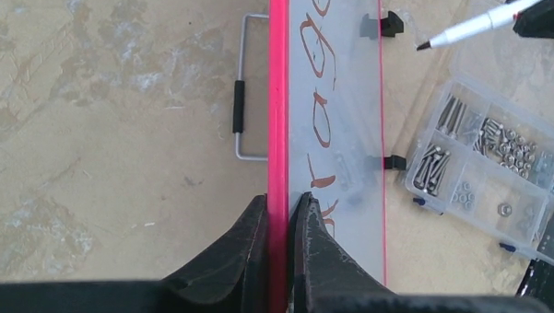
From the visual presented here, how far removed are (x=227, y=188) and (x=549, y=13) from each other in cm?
30.3

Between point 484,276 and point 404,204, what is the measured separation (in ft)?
0.410

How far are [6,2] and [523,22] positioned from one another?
43.2cm

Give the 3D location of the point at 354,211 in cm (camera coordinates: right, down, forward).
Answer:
(4.6, 3.2, 23.4)

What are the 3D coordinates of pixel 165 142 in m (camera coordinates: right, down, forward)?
(-0.107, -0.014, 0.392)

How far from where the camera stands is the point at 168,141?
1.289 feet

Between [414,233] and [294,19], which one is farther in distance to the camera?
[414,233]

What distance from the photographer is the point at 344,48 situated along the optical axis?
0.214m

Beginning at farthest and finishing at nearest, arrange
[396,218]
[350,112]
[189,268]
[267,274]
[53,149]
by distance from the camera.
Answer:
[396,218], [53,149], [350,112], [267,274], [189,268]

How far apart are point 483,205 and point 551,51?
22.3 centimetres

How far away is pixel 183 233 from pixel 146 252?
0.124 ft

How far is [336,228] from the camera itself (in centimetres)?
19.1

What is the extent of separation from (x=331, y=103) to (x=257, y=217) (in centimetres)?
8.3

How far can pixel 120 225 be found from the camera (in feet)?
1.251

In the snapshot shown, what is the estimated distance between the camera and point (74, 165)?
380mm

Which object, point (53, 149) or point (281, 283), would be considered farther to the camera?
point (53, 149)

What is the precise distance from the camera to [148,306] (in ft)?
0.113

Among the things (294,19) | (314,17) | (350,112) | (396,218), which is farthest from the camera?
(396,218)

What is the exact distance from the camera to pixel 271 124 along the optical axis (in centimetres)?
12.6

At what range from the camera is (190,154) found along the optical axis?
395 mm

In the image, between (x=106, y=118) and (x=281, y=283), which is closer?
(x=281, y=283)

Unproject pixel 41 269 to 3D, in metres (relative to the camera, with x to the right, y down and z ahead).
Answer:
(-0.208, 0.100, 0.370)

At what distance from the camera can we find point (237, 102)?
1.316 ft
